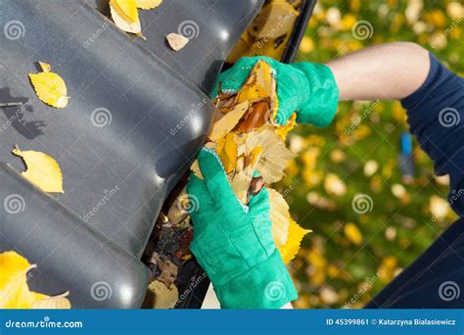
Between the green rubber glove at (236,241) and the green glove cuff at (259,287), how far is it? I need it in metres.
It's about 0.066 metres.

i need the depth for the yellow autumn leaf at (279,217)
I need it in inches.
The depth is 50.9 inches.

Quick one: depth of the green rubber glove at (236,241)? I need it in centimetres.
The camera is 123.3 centimetres from the green rubber glove at (236,241).

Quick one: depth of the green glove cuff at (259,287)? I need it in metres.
1.235 metres.

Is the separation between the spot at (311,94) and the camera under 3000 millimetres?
Yes

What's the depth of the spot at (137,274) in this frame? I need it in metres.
Close to 1.126 metres.

